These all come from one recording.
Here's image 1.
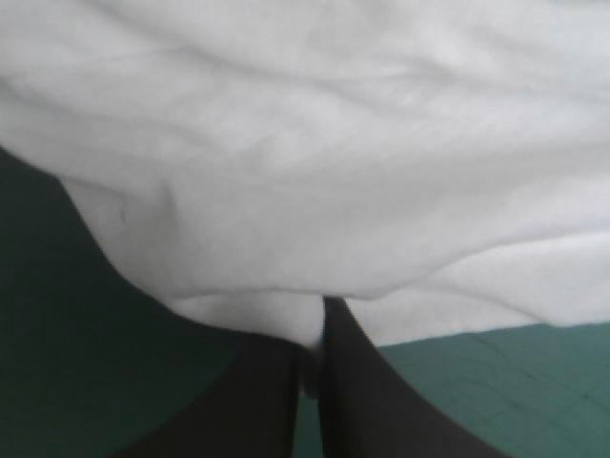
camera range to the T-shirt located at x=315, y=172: 11.2 centimeters.
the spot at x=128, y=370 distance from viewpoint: 12.1 centimeters.
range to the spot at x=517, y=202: 11.4 centimeters.
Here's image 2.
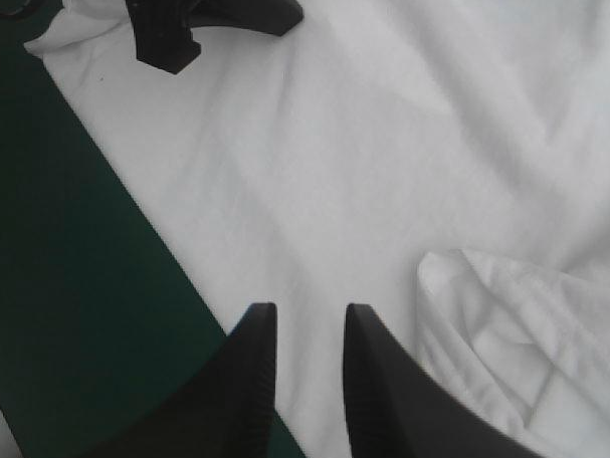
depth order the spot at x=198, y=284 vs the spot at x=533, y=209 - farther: The spot at x=198, y=284.
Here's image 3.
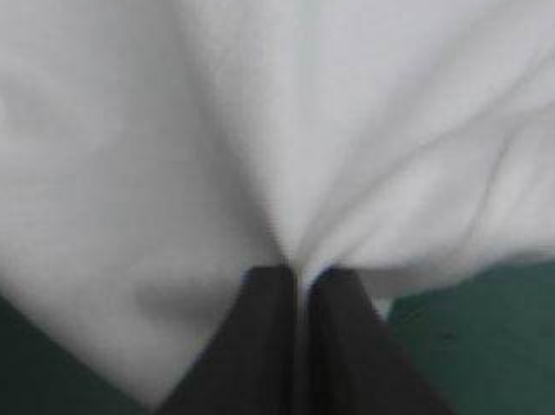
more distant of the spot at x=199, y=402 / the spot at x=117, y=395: The spot at x=117, y=395.
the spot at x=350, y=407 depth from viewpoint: 8.5 centimeters.
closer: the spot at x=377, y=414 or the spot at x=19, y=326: The spot at x=377, y=414.
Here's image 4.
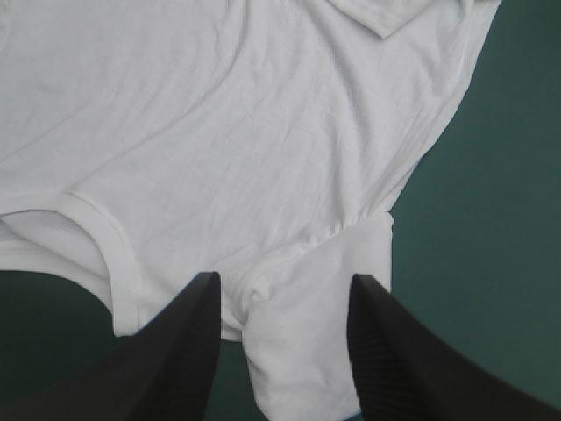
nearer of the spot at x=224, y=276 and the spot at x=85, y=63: The spot at x=224, y=276.
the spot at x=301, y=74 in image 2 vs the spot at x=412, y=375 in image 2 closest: The spot at x=412, y=375 in image 2.
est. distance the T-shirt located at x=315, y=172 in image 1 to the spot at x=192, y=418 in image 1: 6.2 centimeters.
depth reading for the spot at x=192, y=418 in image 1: 6.8 centimeters.
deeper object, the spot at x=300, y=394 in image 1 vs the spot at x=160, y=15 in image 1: The spot at x=300, y=394 in image 1.
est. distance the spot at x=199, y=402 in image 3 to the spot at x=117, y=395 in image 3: 21.5 centimeters.
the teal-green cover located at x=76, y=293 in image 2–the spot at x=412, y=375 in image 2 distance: 30.9 centimeters.
